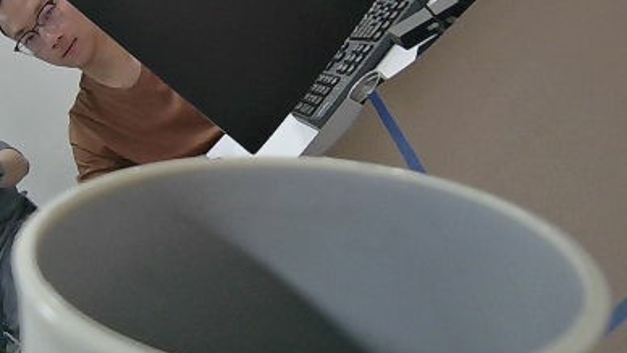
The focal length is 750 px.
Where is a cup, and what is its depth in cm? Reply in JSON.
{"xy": [262, 327], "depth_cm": 15.6}
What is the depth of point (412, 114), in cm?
66.6
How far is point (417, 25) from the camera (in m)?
0.892
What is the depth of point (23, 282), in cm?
10.7
